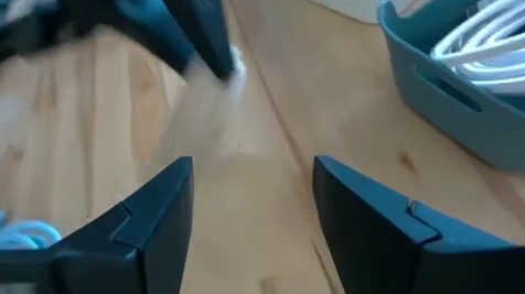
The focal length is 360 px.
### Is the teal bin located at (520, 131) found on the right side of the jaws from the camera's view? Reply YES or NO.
YES

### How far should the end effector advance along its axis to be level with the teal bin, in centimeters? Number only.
7.6

